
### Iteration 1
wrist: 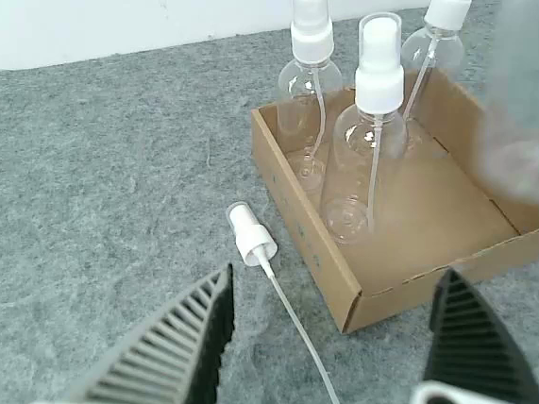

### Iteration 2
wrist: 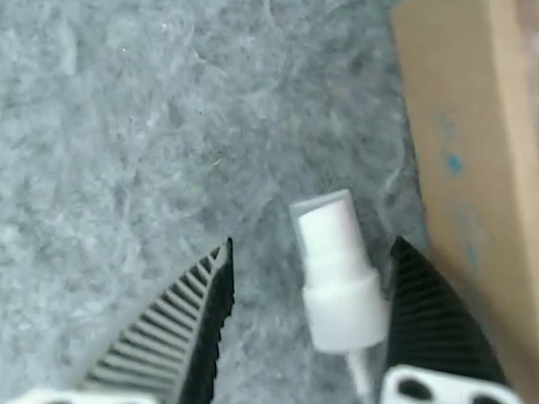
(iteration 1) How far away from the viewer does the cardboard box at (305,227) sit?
~226 mm

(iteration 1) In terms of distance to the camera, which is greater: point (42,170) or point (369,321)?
point (42,170)

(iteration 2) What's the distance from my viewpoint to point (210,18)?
~124 mm

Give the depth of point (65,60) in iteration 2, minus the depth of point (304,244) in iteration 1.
-113 mm

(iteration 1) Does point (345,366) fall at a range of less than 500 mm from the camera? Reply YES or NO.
YES

